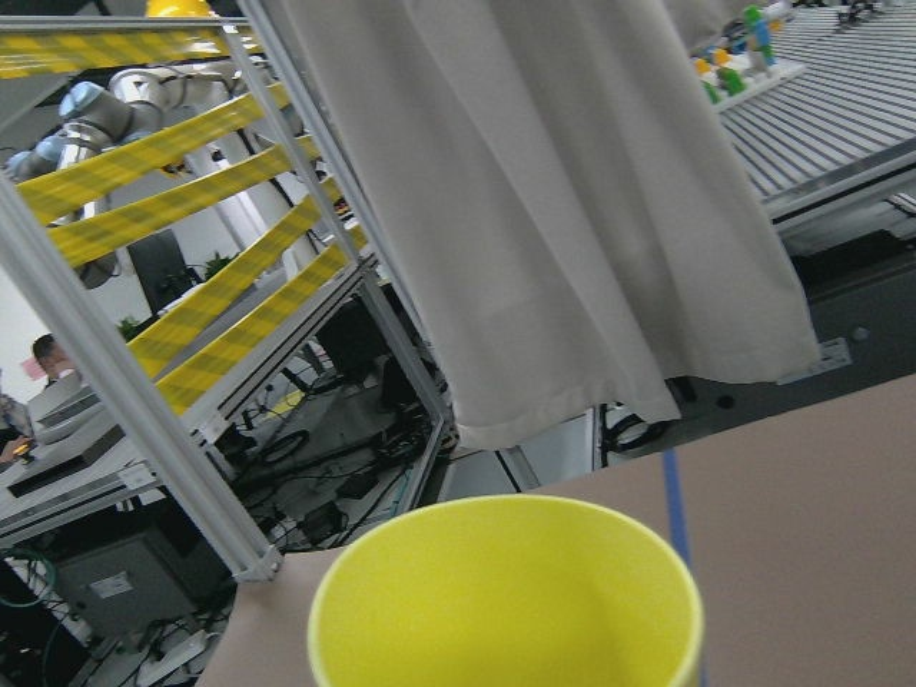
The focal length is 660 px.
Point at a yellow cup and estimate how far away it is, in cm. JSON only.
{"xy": [525, 590], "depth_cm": 16.3}
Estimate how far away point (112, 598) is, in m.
2.075
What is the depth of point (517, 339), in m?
1.138
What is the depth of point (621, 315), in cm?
99.8
